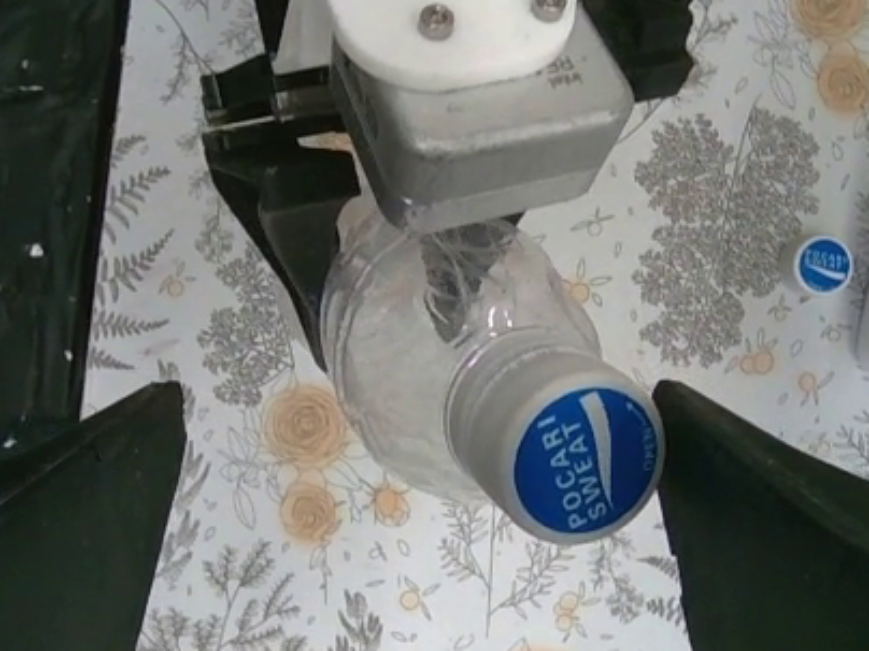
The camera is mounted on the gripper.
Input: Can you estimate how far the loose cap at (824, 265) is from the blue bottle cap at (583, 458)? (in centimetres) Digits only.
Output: 31.2
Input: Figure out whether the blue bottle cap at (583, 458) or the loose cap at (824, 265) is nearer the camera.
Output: blue bottle cap
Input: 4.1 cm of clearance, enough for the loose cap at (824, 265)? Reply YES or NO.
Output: YES
